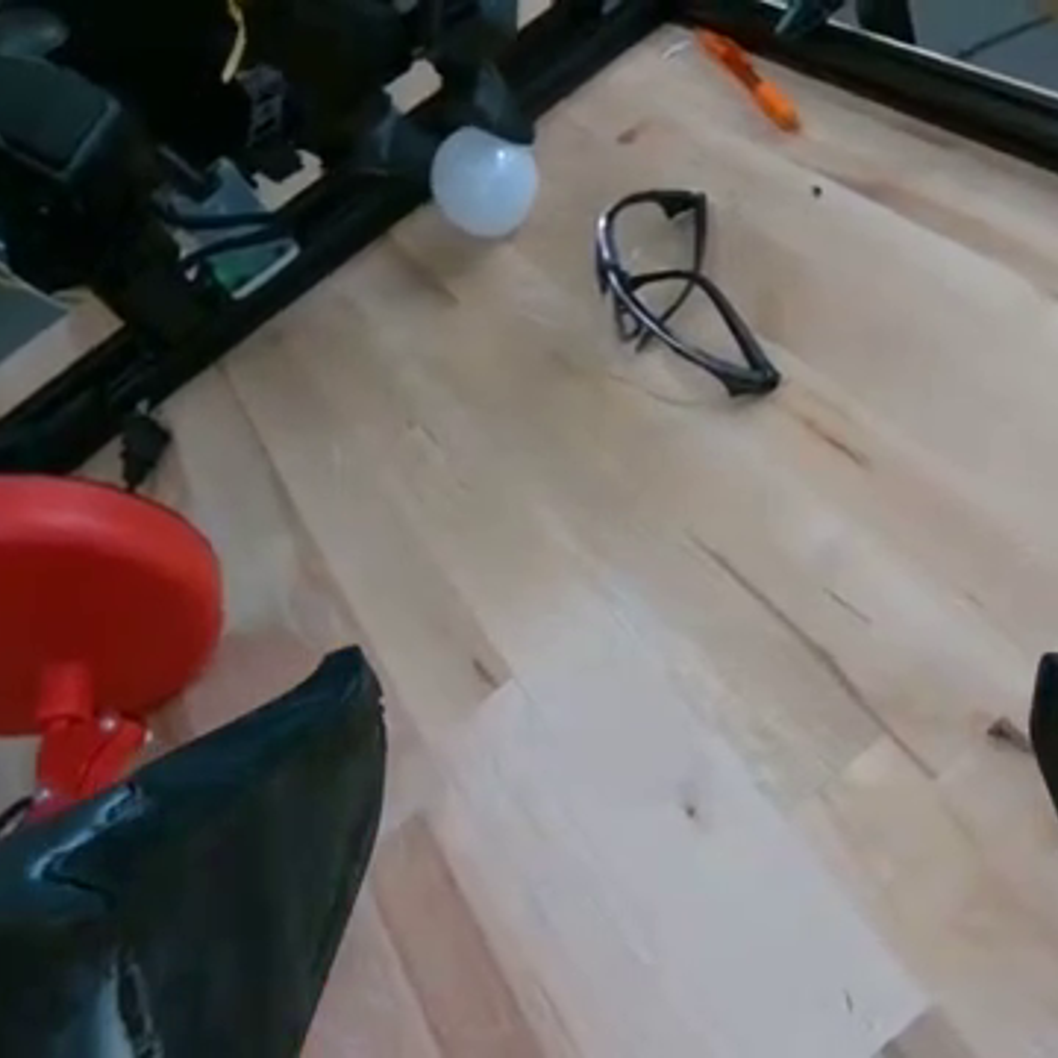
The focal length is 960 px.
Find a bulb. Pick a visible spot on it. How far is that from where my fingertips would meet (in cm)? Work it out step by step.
Where the fingertips would meet: at (717, 695), depth ≈ 10.9 cm
Bulb: at (483, 174), depth ≈ 51.1 cm
Ahead = object depth − fingertip depth = 51.1 − 10.9 = 40.2 cm
Right of the fingertips ≈ -8.7 cm
Down from the fingertips ≈ -21.1 cm
Total distance = √(ahead² + right² + down²) = √(40.2² + (-8.7)² + (-21.1)²) = 46.2 cm
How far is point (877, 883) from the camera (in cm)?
27.9
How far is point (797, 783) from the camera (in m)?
0.304
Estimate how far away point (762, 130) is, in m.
0.503
